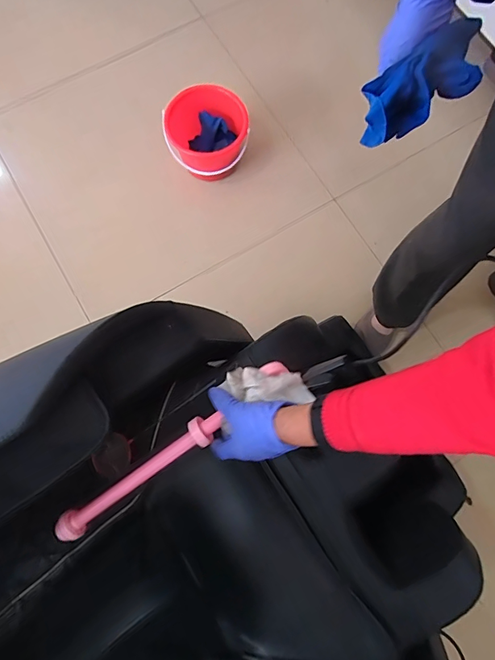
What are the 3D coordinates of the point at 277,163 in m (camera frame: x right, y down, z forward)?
(0.090, -0.507, 1.264)

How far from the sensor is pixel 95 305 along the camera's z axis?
1139 mm

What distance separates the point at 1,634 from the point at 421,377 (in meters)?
0.678

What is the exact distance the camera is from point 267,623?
0.613 meters

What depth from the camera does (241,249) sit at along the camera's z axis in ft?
3.982

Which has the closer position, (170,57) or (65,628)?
(65,628)

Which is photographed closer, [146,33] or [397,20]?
[397,20]

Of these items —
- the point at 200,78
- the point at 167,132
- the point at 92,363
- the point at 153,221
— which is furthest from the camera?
the point at 200,78

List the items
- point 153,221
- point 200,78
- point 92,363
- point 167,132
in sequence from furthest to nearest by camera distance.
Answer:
point 200,78, point 153,221, point 167,132, point 92,363

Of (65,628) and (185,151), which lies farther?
(185,151)

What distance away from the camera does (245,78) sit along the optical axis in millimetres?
1474

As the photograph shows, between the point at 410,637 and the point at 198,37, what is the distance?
5.377 feet

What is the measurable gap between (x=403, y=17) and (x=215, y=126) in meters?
0.772

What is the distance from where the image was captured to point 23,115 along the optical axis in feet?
4.414

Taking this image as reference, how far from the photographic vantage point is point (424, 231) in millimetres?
740

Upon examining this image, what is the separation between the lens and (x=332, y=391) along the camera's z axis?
1.488 feet

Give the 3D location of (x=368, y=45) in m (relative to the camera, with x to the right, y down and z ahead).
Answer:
(0.458, -1.076, 1.556)

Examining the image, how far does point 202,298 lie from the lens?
118.7 cm

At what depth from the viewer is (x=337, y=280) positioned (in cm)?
119.2

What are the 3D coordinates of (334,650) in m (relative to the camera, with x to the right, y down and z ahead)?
(0.118, 0.433, 0.583)

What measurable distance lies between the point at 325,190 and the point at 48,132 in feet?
2.990

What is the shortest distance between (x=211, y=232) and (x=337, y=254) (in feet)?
1.227

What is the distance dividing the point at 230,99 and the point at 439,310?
0.815 m
